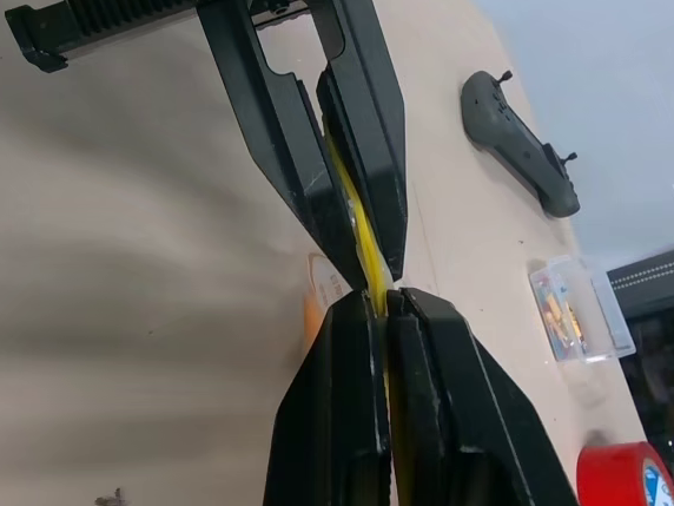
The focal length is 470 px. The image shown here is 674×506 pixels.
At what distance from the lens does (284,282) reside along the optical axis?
0.21 meters

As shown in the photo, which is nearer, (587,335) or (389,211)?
(389,211)

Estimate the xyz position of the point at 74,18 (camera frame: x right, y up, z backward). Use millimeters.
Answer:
(-63, 56, -110)

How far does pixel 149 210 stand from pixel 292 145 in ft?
0.32

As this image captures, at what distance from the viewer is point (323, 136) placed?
98 millimetres

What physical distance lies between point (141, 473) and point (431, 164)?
308mm

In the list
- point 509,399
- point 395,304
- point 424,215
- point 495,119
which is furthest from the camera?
point 495,119

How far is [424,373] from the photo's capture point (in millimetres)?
67

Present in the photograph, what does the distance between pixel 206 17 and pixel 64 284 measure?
0.09m

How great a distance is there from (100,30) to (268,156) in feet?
0.18

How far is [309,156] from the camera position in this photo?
0.10m

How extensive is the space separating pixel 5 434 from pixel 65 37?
0.340ft

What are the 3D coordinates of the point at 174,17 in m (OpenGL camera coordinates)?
(-0.040, 0.058, -0.113)

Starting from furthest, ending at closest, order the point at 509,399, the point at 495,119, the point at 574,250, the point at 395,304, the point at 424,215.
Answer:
the point at 574,250 → the point at 495,119 → the point at 424,215 → the point at 395,304 → the point at 509,399

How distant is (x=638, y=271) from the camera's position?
31.98 inches

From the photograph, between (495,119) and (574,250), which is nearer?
(495,119)

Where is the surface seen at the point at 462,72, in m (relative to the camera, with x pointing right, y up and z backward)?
(0.141, 0.202, -0.518)

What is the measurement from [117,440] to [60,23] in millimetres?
116

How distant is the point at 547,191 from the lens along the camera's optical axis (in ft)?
1.68

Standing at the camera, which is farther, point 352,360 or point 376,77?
point 376,77

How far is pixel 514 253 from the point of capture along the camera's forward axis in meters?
0.43

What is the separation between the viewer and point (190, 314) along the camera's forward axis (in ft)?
0.56

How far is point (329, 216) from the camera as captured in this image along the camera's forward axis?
0.10m
